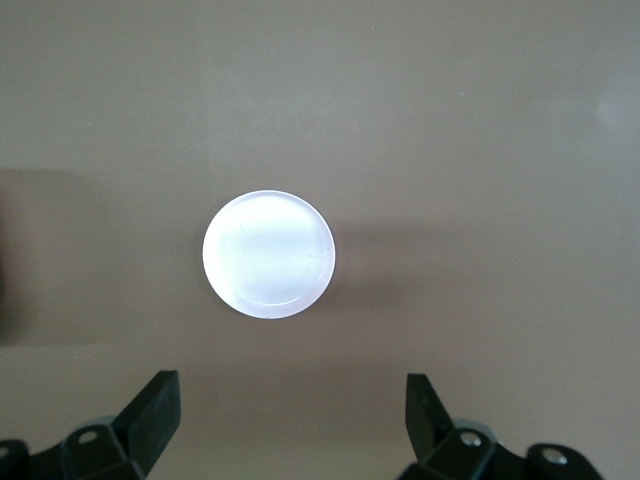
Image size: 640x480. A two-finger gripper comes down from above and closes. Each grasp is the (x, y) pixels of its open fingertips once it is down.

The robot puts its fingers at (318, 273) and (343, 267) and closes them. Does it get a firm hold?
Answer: No

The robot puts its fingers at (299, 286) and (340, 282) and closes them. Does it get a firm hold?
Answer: No

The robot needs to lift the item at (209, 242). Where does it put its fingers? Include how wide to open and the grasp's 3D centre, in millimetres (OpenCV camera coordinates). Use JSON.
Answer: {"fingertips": [[313, 272], [335, 282]], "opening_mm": 35, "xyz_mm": [2, 52, 565]}

